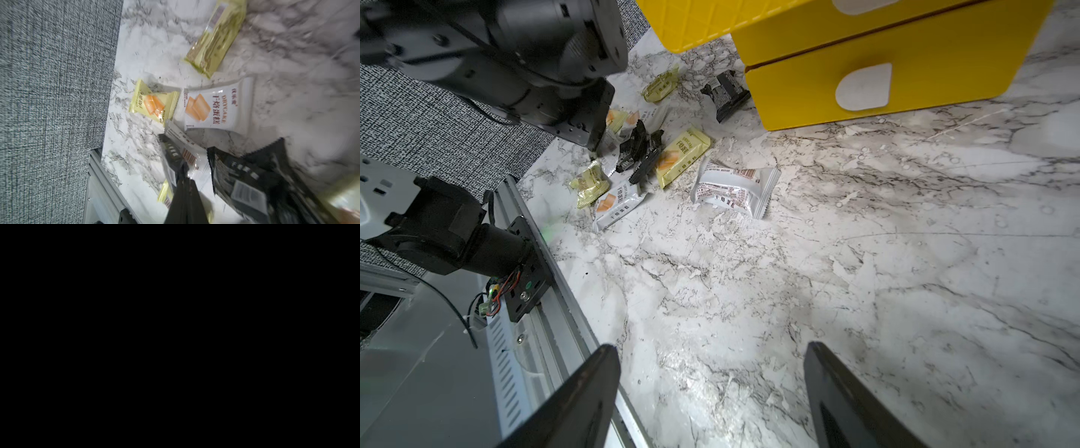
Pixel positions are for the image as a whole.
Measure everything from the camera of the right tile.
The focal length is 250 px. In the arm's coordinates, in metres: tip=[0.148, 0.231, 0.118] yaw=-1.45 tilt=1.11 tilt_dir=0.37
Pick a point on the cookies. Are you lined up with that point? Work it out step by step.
Cookies: at (683, 155)
Going straight down, the gripper lands at: (780, 378)
Offset right in the picture ≈ -0.086 m
Offset up in the picture ≈ 0.229 m
Picture right, in the arm's axes = (cos(yaw), sin(yaw)) = (cos(-1.45), sin(-1.45)) = (0.121, -0.993)
Picture up, in the arm's axes = (-sin(yaw), cos(yaw)) = (0.993, 0.121)
Move = offset right × picture right + offset up × picture up = -0.086 × (0.121, -0.993) + 0.229 × (0.993, 0.121) = (0.217, 0.113) m
Goal = tip + move = (0.148, 0.231) + (0.217, 0.113) = (0.365, 0.344) m
Length of the move = √(0.217² + 0.113²) = 0.245 m
Lined up (within 0.02 m)? 0.245 ≥ 0.02, so no
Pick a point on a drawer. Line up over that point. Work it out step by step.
Drawer: at (943, 58)
Going straight down, the gripper lands at: (780, 378)
Offset right in the picture ≈ 0.155 m
Offset up in the picture ≈ 0.178 m
Picture right, in the arm's axes = (cos(yaw), sin(yaw)) = (cos(-1.45), sin(-1.45)) = (0.121, -0.993)
Picture up, in the arm's axes = (-sin(yaw), cos(yaw)) = (0.993, 0.121)
Move = offset right × picture right + offset up × picture up = 0.155 × (0.121, -0.993) + 0.178 × (0.993, 0.121) = (0.196, -0.132) m
Goal = tip + move = (0.148, 0.231) + (0.196, -0.132) = (0.344, 0.099) m
Length of the move = √(0.196² + (-0.132)²) = 0.236 m
Already lined up (within 0.02 m)? 0.236 ≥ 0.02, so no
